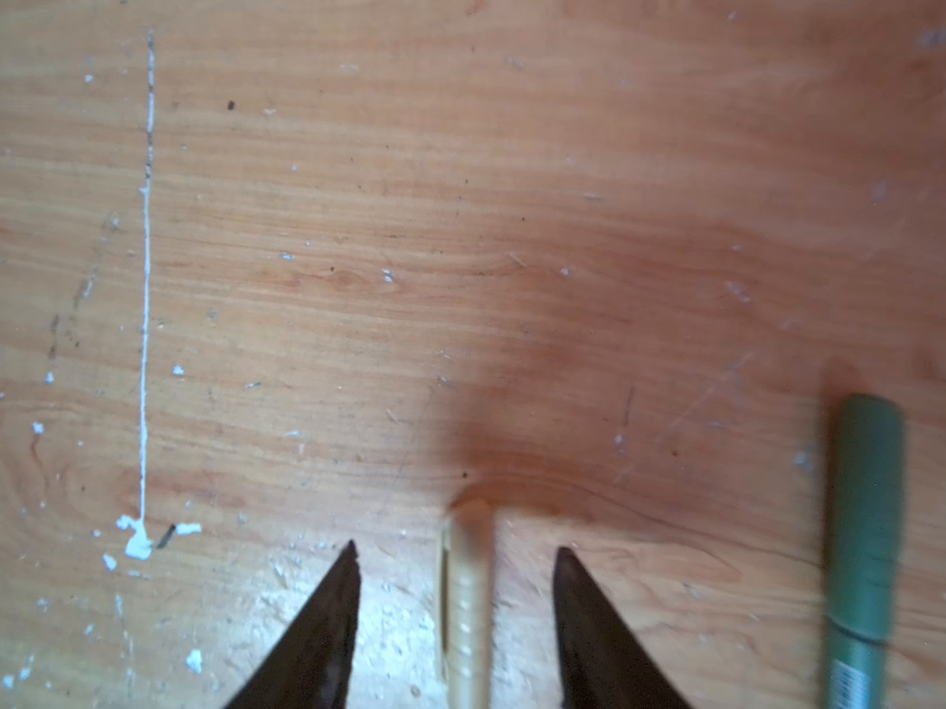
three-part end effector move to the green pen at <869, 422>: 10.9 cm to the right, 2.4 cm up, 2.4 cm forward
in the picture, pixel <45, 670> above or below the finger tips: below
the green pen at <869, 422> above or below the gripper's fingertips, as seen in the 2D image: above
